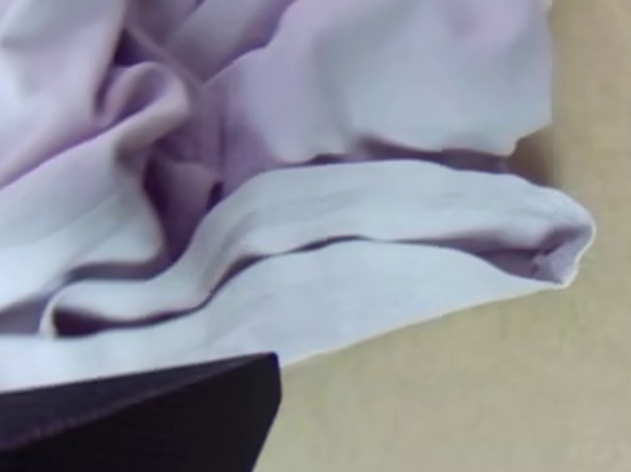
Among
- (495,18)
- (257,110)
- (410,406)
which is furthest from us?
(410,406)

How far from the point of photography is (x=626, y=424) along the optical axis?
0.775 ft

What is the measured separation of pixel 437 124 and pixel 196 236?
0.088 metres

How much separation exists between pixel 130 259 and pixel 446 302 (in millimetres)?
108

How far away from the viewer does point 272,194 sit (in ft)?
0.674

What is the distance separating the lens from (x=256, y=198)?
0.206 metres

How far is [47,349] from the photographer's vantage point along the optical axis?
199mm

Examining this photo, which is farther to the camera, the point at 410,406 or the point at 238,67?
the point at 410,406

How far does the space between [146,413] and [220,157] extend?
153 millimetres

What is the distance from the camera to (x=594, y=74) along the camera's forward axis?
0.255 meters

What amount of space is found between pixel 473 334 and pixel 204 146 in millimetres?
126

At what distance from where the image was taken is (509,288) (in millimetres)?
212

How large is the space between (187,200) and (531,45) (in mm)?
125

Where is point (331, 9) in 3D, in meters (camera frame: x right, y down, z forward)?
(0.003, -0.074, 0.195)

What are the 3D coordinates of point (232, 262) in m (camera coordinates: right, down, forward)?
(-0.028, 0.009, 0.211)

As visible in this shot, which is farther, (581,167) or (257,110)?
(581,167)

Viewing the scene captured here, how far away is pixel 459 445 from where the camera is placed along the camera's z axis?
23.3cm

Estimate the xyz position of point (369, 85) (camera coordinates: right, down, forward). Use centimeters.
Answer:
(1.7, -4.9, 19.8)

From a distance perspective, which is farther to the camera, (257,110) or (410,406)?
(410,406)

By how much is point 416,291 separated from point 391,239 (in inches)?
0.79

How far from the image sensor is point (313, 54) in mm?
197

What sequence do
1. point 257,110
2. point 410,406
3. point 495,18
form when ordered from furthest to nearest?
1. point 410,406
2. point 257,110
3. point 495,18

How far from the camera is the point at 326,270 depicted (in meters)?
0.210
